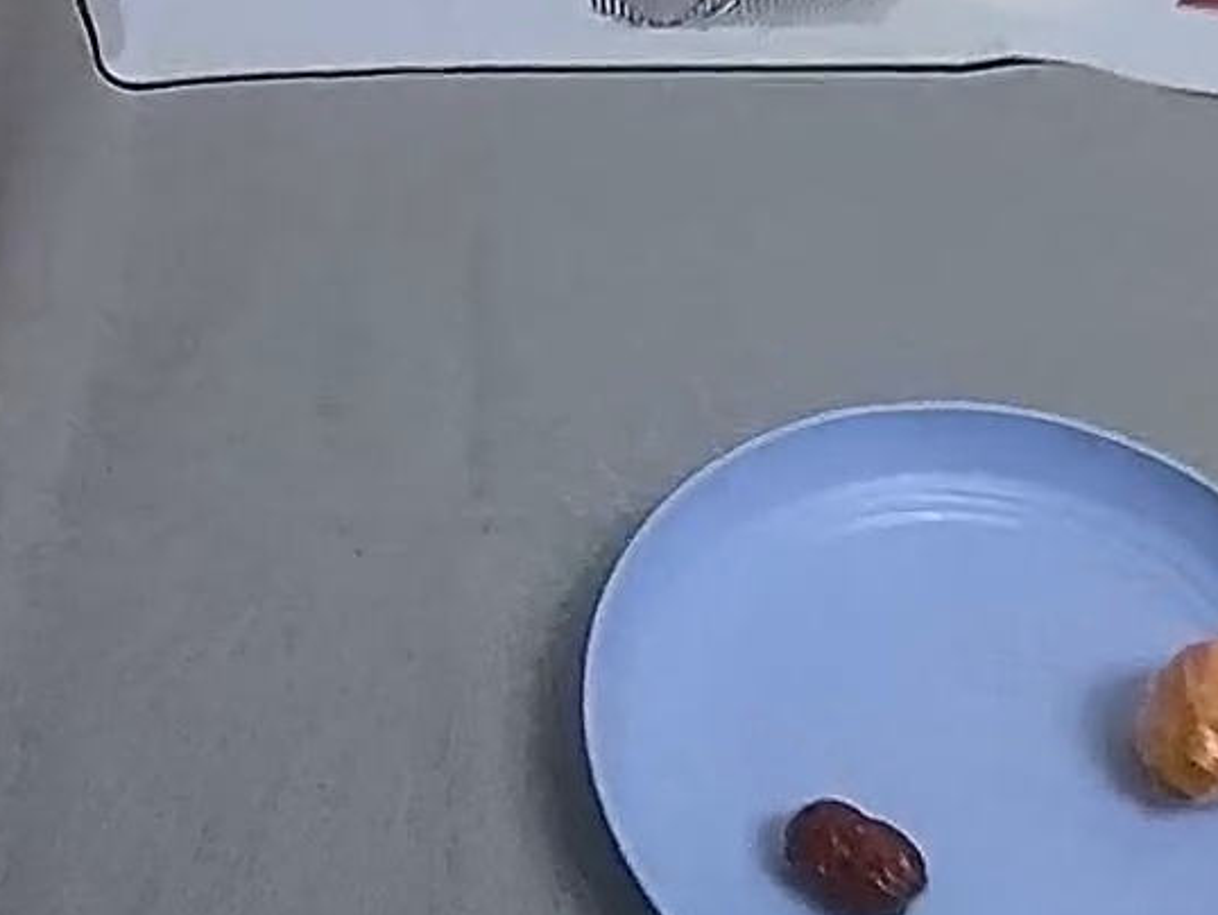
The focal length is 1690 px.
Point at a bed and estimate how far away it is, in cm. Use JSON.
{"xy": [284, 469], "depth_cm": 42.9}
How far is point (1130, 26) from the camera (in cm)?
61.1
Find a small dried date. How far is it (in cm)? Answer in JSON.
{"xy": [854, 859], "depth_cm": 35.7}
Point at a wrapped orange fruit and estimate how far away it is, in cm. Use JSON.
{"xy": [1216, 719], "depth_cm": 37.6}
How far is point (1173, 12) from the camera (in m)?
0.618
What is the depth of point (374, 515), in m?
0.423
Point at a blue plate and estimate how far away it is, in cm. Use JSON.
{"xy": [736, 560], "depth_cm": 41.3}
